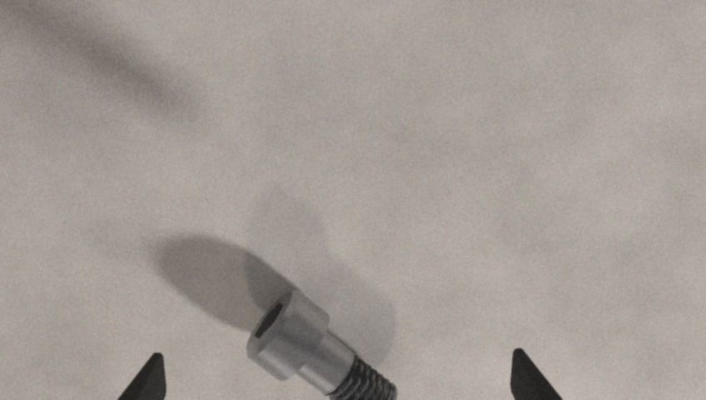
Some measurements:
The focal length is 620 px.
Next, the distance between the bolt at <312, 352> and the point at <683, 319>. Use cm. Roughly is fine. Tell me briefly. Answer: Measured in 3D, the distance from the bolt at <312, 352> to the point at <683, 319> is 15cm.
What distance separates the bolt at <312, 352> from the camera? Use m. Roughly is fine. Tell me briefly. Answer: Along the camera's viewing axis, the bolt at <312, 352> is 0.22m out.
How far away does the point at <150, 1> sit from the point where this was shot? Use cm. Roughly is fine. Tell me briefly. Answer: Seen from the camera, the point at <150, 1> lies at a depth of 21cm.
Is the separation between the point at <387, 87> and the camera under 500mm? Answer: Yep.
